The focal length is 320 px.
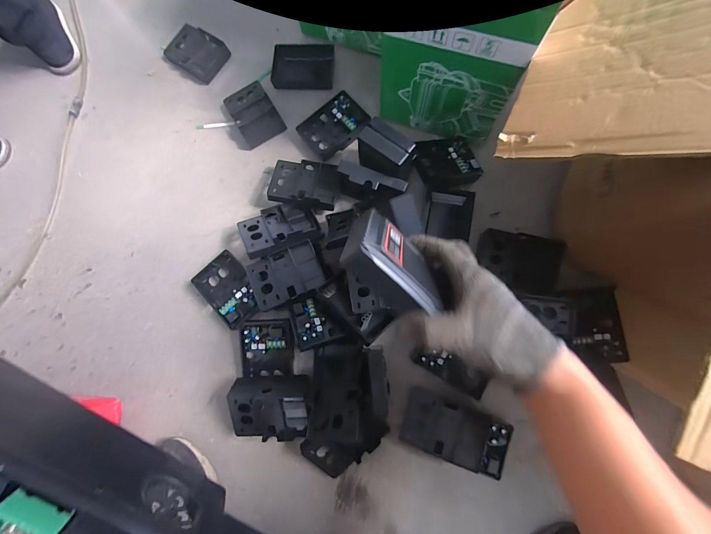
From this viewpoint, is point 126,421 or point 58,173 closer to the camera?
point 126,421

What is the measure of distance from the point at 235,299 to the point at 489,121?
53.1cm

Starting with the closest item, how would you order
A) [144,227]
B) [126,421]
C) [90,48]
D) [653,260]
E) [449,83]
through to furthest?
1. [653,260]
2. [449,83]
3. [126,421]
4. [144,227]
5. [90,48]

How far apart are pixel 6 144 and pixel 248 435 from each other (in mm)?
746

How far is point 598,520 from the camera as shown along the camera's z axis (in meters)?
0.245

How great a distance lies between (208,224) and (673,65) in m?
0.670

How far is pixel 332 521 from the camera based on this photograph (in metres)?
0.528

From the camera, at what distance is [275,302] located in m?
0.550

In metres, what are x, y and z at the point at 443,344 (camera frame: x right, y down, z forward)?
(0.068, 0.060, 0.252)

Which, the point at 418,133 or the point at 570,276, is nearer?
the point at 570,276

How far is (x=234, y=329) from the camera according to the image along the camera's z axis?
574mm

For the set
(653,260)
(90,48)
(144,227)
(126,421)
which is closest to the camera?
(653,260)

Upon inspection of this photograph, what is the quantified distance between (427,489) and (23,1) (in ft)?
3.548

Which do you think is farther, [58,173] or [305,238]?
[58,173]

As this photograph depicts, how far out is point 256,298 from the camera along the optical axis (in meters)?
0.557

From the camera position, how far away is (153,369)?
23.06 inches

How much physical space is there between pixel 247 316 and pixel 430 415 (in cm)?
35.1

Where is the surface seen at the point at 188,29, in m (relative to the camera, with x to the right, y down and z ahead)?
(-0.345, -0.491, 0.672)

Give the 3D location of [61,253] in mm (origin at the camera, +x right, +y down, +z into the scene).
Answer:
(-574, -26, 633)

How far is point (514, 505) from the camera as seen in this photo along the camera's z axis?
53.1 cm

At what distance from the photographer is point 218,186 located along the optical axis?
63.5 cm

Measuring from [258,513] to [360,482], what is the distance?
0.571 feet

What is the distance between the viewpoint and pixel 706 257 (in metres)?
0.366
